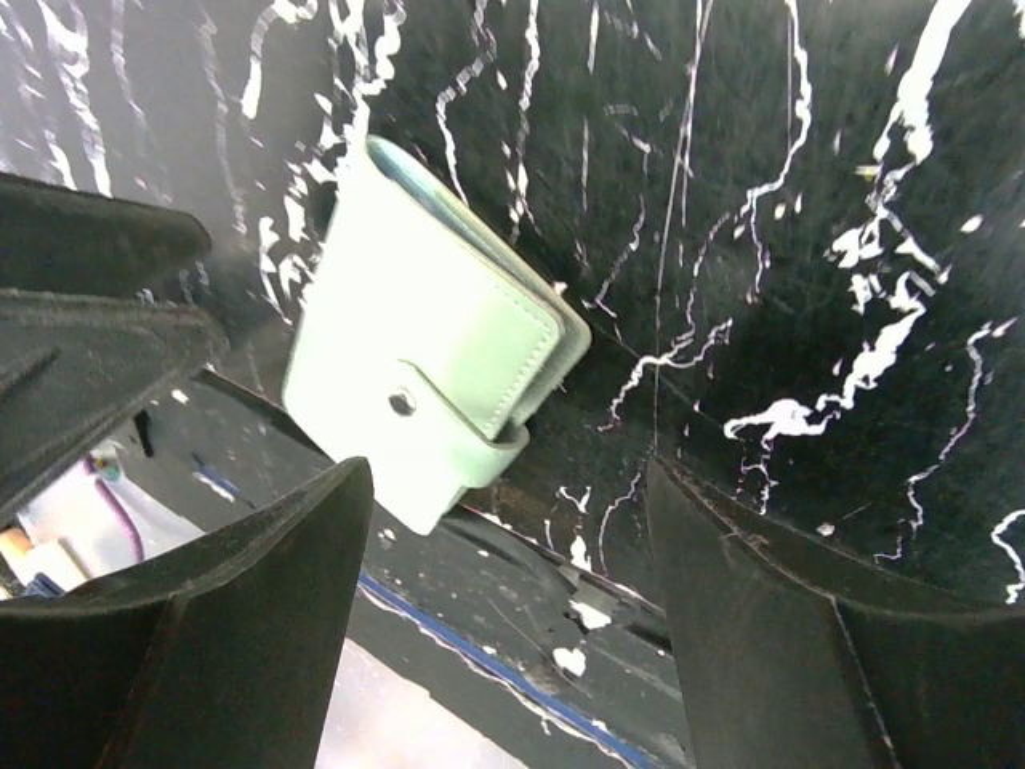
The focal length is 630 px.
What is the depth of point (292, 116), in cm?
18.7
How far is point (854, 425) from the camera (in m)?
0.13
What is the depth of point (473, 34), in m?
0.14
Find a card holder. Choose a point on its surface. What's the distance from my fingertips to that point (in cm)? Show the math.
Where the fingertips would meet: pixel (507, 474), depth ~ 14.9 cm
Card holder: pixel (433, 340), depth ~ 16.8 cm
Ahead = object depth - fingertip depth = 16.8 - 14.9 = 1.9 cm
Right of the fingertips ~ -2.0 cm
Down from the fingertips ~ -3.3 cm
Distance = sqrt(ahead**2 + right**2 + down**2) = sqrt(1.9**2 + (-2.0)**2 + (-3.3)**2) = 4.3 cm
